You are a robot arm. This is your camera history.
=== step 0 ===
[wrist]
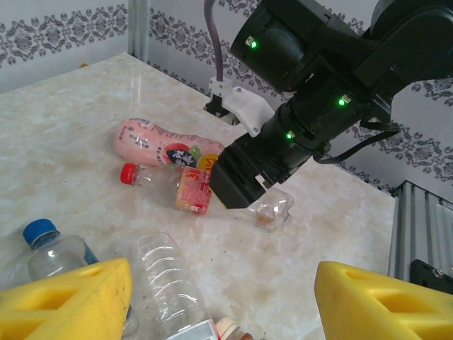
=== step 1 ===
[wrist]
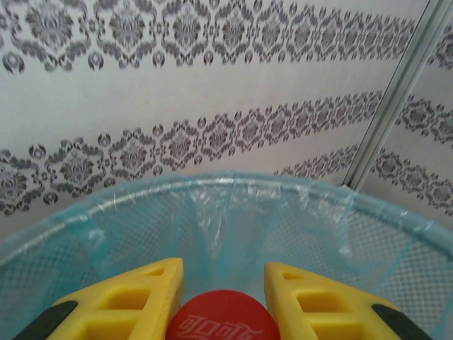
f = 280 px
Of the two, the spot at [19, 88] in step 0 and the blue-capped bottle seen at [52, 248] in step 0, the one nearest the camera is the blue-capped bottle seen at [52, 248] in step 0.
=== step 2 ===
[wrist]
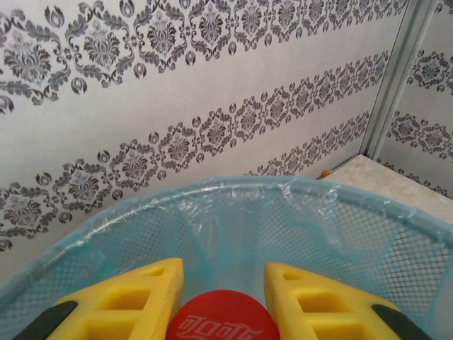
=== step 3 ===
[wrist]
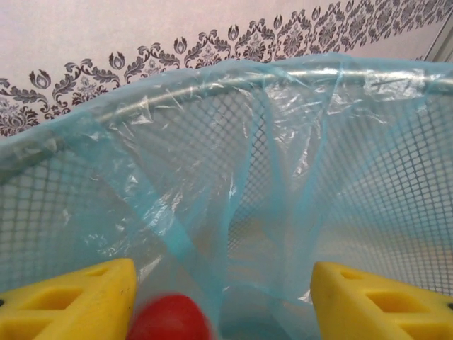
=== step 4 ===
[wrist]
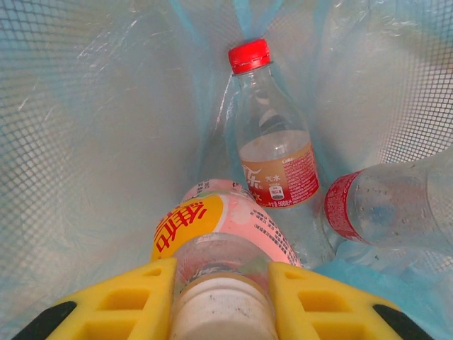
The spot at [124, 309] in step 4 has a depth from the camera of 6.5 centimetres.
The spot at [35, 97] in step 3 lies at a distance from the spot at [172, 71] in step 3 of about 11.8 centimetres.
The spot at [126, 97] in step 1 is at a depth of 27.6 centimetres.
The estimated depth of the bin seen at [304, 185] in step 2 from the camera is 18.3 centimetres.
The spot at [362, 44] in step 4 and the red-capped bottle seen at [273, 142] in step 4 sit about 8.8 centimetres from each other.
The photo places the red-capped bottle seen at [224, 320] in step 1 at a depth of 7.0 centimetres.
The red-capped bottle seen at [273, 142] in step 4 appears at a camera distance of 21.8 centimetres.
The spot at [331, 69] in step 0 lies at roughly 21.5 centimetres from the camera.
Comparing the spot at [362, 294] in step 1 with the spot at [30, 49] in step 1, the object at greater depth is the spot at [30, 49] in step 1.
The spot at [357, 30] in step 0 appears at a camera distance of 49.3 centimetres.
